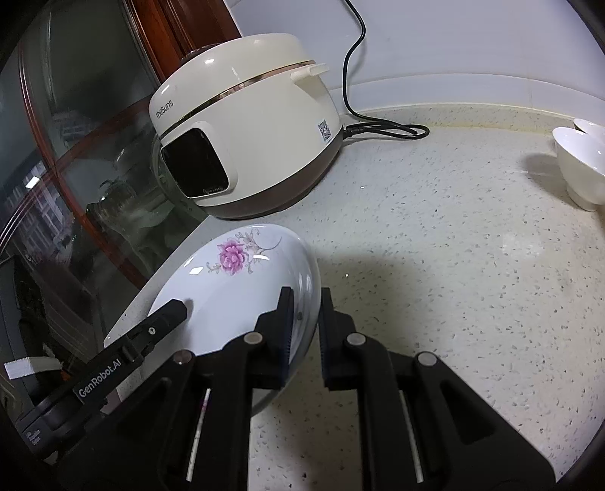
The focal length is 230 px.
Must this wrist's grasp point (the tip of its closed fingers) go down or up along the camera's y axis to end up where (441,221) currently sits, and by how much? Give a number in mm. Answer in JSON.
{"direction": "up", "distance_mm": 54}

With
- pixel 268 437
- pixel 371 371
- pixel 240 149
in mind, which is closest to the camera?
pixel 371 371

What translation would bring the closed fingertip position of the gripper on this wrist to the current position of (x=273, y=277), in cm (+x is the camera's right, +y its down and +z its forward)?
(-2.5, -1.1, 3.6)

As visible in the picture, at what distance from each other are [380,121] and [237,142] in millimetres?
259

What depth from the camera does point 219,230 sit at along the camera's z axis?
0.303 m

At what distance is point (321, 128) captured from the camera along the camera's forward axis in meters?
0.263

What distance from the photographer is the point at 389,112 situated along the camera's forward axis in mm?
347

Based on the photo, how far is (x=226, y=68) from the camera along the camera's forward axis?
173 mm

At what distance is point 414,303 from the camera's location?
0.137 m

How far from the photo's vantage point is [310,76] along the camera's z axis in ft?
0.772

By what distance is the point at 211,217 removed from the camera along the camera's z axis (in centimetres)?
34.4

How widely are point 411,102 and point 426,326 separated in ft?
1.193

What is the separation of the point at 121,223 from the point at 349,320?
0.577m

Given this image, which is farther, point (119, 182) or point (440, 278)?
point (119, 182)

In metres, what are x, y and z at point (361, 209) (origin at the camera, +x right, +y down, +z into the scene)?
(0.054, -0.033, 0.227)

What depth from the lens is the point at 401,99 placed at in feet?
1.058

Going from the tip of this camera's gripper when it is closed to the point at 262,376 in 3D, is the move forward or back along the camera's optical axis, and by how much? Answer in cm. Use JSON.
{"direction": "back", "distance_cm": 6.3}

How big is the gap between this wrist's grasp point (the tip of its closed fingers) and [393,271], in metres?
0.071

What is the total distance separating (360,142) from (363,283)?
0.282m

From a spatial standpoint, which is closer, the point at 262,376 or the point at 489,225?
the point at 262,376

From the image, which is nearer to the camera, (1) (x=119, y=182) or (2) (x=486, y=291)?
(2) (x=486, y=291)

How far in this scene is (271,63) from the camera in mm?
198

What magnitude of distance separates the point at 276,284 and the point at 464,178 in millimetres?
217

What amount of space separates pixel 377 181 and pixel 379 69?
229mm

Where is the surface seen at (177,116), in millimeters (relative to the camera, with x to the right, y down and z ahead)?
(-139, -135, 198)

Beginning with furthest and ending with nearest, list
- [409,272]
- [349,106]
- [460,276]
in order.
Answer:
1. [349,106]
2. [409,272]
3. [460,276]

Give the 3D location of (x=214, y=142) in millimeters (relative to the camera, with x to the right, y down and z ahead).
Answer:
(-93, -101, 209)
